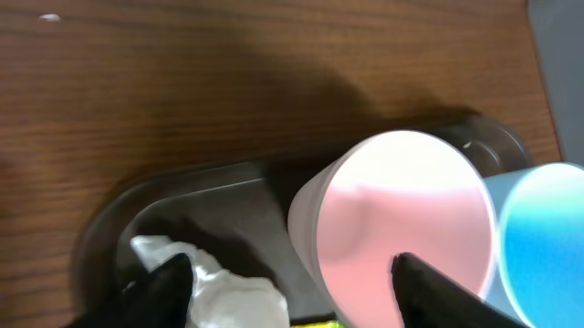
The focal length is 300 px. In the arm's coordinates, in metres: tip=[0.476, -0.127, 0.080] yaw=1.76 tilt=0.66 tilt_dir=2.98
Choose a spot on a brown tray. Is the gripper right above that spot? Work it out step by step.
Brown tray: at (215, 206)
Going straight down, the gripper lands at: (254, 242)
Offset right in the picture ≈ -0.024 m
Offset up in the picture ≈ 0.021 m
Picture right, in the arm's axes = (cos(yaw), sin(yaw)) = (cos(1.76), sin(1.76)) = (-0.188, 0.982)
Picture up, in the arm's axes = (-sin(yaw), cos(yaw)) = (-0.982, -0.188)
Move = offset right × picture right + offset up × picture up = -0.024 × (-0.188, 0.982) + 0.021 × (-0.982, -0.188) = (-0.016, -0.028) m
Goal = tip + move = (0.476, -0.127) + (-0.016, -0.028) = (0.460, -0.155) m
Distance to move = √((-0.016)² + (-0.028)²) = 0.032 m
Lined up (within 0.02 m)? 0.032 ≥ 0.02, so no
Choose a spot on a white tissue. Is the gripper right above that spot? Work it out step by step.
White tissue: at (235, 302)
Going straight down, the gripper lands at: (254, 242)
Offset right in the picture ≈ -0.013 m
Offset up in the picture ≈ -0.022 m
Picture right, in the arm's axes = (cos(yaw), sin(yaw)) = (cos(1.76), sin(1.76)) = (-0.188, 0.982)
Picture up, in the arm's axes = (-sin(yaw), cos(yaw)) = (-0.982, -0.188)
Move = offset right × picture right + offset up × picture up = -0.013 × (-0.188, 0.982) + (-0.022) × (-0.982, -0.188) = (0.024, -0.009) m
Goal = tip + move = (0.476, -0.127) + (0.024, -0.009) = (0.500, -0.136) m
Distance to move = √(0.024² + (-0.009)²) = 0.026 m
Lined up (within 0.02 m)? 0.026 ≥ 0.02, so no
